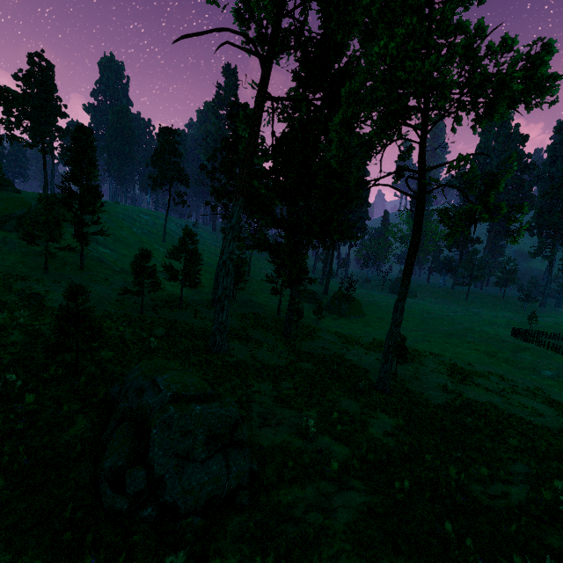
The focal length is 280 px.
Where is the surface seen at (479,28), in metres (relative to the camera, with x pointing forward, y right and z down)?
(11.80, 8.32, -10.61)

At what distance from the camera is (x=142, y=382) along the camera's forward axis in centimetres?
876

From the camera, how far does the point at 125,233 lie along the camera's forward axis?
189 feet

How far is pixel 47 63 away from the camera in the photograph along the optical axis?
155ft

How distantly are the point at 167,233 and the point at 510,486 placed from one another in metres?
75.3

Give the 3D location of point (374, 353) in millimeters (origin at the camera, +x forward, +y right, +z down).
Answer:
(30844, 10169, 7856)

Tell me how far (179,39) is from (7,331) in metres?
18.5

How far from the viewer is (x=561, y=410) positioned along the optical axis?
22.3 meters

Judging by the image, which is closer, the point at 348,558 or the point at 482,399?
the point at 348,558

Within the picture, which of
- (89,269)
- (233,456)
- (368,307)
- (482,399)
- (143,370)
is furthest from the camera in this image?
(368,307)

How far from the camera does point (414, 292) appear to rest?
78312 millimetres

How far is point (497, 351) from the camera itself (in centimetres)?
3712

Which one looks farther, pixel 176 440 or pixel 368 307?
pixel 368 307

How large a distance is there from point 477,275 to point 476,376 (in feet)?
185

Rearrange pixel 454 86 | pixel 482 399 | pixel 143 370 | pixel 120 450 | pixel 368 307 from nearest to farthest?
pixel 120 450 < pixel 143 370 < pixel 454 86 < pixel 482 399 < pixel 368 307

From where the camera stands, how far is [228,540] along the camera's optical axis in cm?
598

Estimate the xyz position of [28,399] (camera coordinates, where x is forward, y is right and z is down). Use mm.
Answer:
(8258, -7419, 3471)

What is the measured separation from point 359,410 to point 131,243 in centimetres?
5253

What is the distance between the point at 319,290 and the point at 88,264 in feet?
154

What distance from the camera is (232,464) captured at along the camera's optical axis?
7.44 meters

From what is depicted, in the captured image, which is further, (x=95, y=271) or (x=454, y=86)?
(x=95, y=271)

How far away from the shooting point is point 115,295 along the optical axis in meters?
29.8

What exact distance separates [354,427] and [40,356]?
13.8 meters
